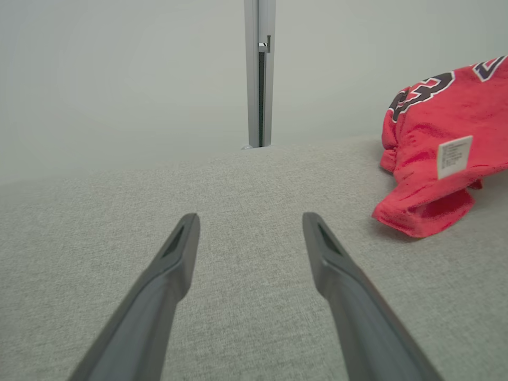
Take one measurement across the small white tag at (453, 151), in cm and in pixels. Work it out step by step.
Actual size ≈ 3.1 cm
Endpoints: (450, 140), (459, 171)
Apparent size = sqrt((459 - 450)^2 + (171 - 140)^2) = 32 px
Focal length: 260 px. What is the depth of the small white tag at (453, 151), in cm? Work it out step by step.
Distance = focal length * actual size / apparent size = 260 * 3.1 / 32 = 25.2 cm
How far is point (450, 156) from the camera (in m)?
0.236
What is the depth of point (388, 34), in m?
0.617
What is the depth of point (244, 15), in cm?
55.6
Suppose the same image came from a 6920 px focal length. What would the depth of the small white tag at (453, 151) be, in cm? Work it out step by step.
Distance = focal length * actual size / apparent size = 6920 * 3.1 / 32 = 670.4 cm
